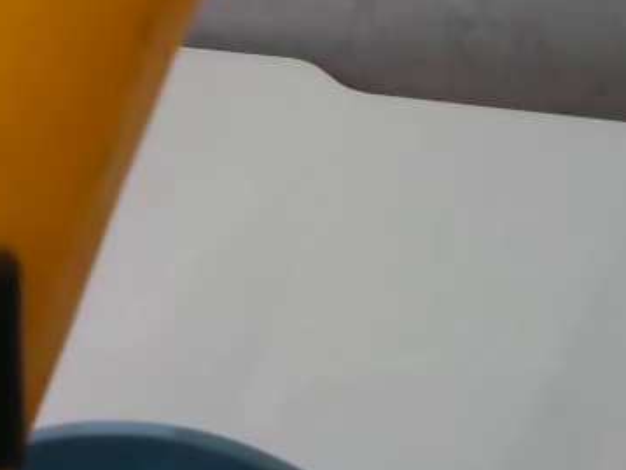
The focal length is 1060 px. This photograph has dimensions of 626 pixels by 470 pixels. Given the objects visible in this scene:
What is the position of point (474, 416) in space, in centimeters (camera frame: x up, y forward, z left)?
(-6.2, 36.3, -5.5)

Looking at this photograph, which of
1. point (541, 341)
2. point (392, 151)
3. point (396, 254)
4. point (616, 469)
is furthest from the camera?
point (392, 151)

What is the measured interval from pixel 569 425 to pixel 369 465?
0.066 metres

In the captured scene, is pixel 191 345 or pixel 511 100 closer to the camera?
pixel 191 345

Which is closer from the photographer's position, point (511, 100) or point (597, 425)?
point (597, 425)

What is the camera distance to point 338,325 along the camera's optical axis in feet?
1.355

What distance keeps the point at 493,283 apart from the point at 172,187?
177 mm

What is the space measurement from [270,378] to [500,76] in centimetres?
22.5

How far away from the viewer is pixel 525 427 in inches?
14.00

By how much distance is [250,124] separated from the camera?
55.1 cm

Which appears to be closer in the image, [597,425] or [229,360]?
[597,425]

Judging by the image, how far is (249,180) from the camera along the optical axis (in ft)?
1.668

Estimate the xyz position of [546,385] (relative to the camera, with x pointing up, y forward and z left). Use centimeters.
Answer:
(-5.2, 36.9, -8.0)

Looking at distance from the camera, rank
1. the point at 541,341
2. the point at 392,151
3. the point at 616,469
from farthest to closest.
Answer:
the point at 392,151, the point at 541,341, the point at 616,469

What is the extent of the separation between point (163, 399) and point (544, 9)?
0.256 meters

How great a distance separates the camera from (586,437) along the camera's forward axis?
1.140 feet

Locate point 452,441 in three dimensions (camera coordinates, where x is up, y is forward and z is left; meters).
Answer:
(-0.069, 0.356, -0.047)

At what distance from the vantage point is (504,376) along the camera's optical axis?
37.6 centimetres

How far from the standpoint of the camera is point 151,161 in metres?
0.542

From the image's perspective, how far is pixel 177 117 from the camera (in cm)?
57.2

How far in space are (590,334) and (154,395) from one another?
162mm

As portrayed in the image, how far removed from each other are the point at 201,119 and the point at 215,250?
4.71 inches

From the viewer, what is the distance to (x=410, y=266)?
17.06 inches
